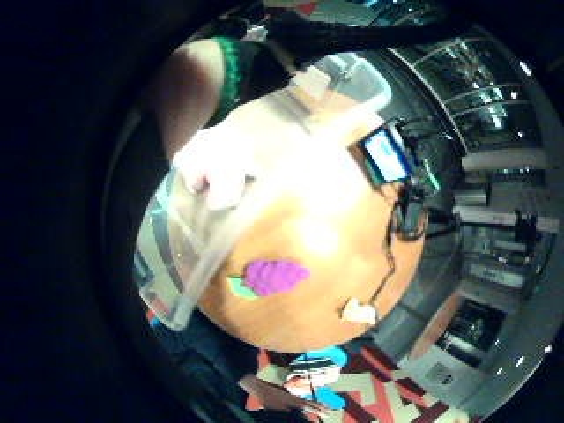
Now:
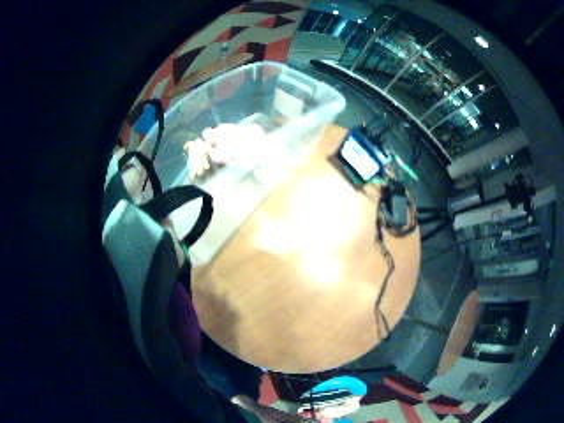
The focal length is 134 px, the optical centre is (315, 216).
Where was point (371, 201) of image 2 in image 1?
[386, 203]
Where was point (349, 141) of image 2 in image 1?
[379, 137]
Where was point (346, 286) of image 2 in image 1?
[348, 284]
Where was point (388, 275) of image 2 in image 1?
[388, 276]
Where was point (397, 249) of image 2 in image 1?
[401, 252]
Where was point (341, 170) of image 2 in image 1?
[361, 163]
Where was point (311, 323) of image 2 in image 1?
[312, 313]
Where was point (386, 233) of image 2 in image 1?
[395, 237]
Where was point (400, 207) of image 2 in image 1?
[414, 214]
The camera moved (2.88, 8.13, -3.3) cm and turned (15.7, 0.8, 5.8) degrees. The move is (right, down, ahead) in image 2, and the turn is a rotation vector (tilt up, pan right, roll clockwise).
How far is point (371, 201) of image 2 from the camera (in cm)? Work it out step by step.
In image 1: (386, 203)
Lens distortion: too large to triangulate
Depth by eye ≈ 37.8 cm
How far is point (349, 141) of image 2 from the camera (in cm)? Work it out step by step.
In image 1: (379, 137)
Lens distortion: too large to triangulate
Depth by eye ≈ 31.3 cm
